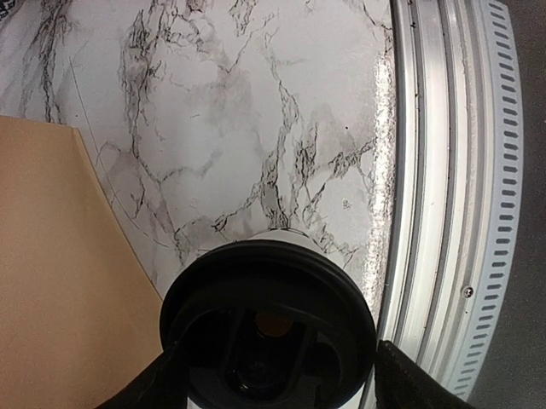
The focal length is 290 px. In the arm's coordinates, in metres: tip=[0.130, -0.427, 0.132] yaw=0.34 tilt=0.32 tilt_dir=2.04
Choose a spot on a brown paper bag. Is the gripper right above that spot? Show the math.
Brown paper bag: at (80, 304)
Spot straight below the gripper: (281, 360)
Error right in the picture: about -0.122 m
Error up in the picture: about -0.007 m (measured parallel to the ground, though from here the point appears above the landing spot)
Picture right, in the arm's axes = (cos(yaw), sin(yaw)) = (cos(0.34), sin(0.34)) = (0.943, 0.333)
Picture up, in the arm's axes = (-sin(yaw), cos(yaw)) = (-0.333, 0.943)
Move = error right * picture right + error up * picture up = -0.122 * (0.943, 0.333) + (-0.007) * (-0.333, 0.943) = (-0.113, -0.047) m
New position = tip + move = (0.130, -0.427) + (-0.113, -0.047) = (0.017, -0.474) m
Length of the move = sqrt((-0.113)^2 + (-0.047)^2) = 0.122 m
Lined up (within 0.02 m)? 0.122 >= 0.02, so no
